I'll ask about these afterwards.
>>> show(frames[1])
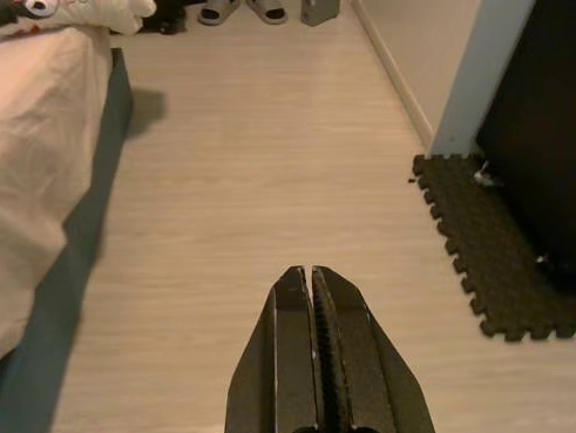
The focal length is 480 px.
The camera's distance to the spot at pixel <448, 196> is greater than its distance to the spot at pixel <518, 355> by 265 millimetres.
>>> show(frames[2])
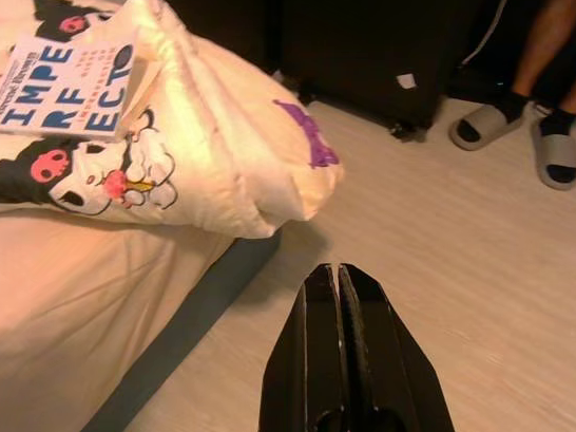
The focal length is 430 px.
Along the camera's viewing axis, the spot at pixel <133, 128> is 476 millimetres out.
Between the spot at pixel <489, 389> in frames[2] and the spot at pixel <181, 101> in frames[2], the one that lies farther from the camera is the spot at pixel <489, 389> in frames[2].
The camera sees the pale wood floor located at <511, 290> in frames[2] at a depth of 903 millimetres.
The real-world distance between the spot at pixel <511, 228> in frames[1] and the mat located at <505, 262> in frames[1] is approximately 108 millimetres.
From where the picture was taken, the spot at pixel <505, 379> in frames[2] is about 791 millimetres away.
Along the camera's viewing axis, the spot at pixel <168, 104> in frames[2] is 473 millimetres out.
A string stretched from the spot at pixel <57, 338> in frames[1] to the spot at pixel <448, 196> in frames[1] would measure 916 millimetres.
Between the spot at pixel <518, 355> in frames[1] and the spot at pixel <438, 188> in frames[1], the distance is 443 millimetres.
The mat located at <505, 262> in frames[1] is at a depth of 1055 millimetres.
